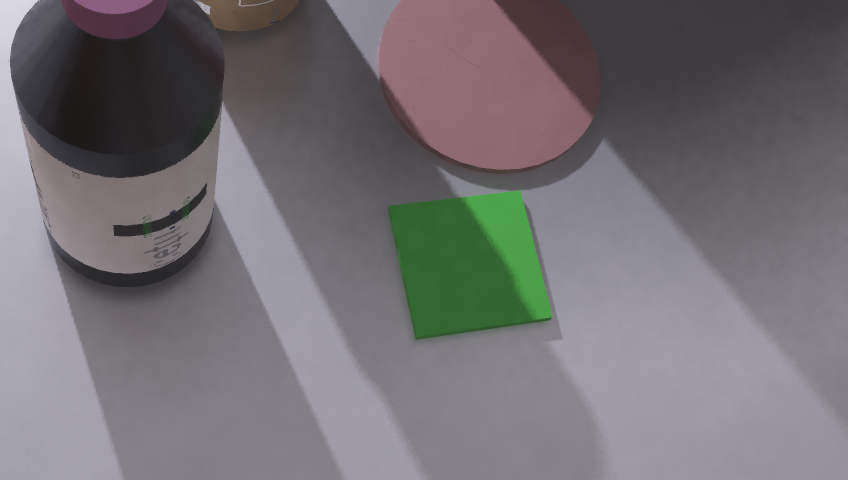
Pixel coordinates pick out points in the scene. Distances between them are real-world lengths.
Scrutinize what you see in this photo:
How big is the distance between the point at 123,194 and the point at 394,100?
15.9 centimetres

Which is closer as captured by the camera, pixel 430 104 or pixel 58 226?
pixel 58 226

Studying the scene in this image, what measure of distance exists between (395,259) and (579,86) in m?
0.12

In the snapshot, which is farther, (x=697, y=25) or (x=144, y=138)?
(x=697, y=25)

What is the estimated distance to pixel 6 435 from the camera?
0.46 metres

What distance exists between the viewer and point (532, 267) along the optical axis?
0.52m

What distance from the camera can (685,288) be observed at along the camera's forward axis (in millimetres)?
532

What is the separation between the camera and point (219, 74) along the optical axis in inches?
15.66

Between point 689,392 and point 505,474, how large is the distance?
86mm

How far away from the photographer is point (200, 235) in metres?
0.48

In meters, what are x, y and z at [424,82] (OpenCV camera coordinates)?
(0.000, -0.068, 0.543)

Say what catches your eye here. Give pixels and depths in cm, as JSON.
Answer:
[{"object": "tile", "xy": [468, 264], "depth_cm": 51.4}]

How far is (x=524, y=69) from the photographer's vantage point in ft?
1.82

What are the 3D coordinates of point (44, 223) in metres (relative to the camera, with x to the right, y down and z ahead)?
(-0.145, -0.006, 0.484)

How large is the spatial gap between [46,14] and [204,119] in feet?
0.18

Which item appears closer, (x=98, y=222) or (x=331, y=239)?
(x=98, y=222)

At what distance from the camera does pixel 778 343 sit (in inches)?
20.88

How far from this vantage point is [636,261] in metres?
0.53
